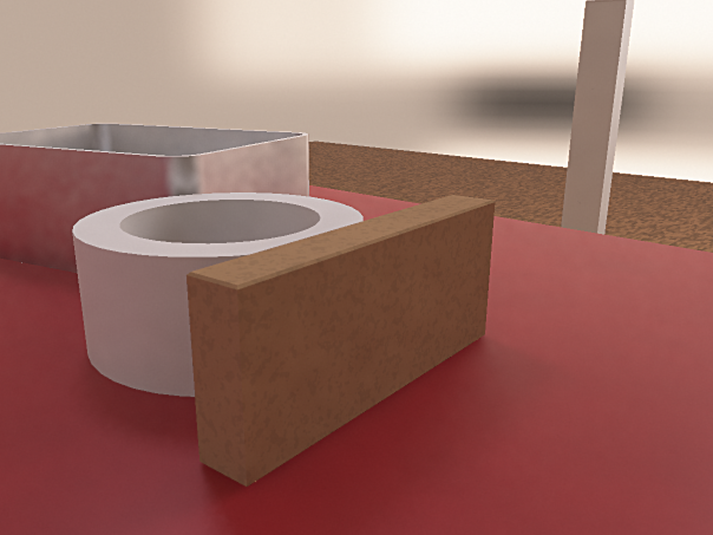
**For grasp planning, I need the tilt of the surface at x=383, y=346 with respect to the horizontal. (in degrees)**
90

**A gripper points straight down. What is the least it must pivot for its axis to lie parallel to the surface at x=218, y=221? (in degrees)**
0

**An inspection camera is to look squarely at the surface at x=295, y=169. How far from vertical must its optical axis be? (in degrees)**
90

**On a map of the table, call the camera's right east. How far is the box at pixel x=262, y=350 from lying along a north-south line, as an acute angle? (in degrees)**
37

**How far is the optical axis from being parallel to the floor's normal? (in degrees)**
73

